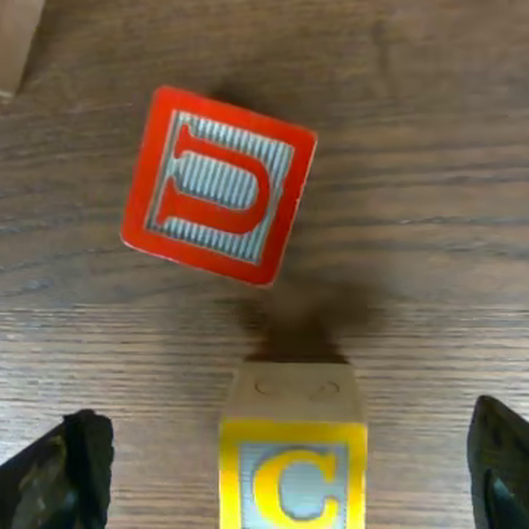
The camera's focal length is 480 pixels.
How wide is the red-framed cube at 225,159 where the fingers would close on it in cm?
Close to 3.1 cm.
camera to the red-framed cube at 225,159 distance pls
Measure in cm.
The depth is 8.7 cm.
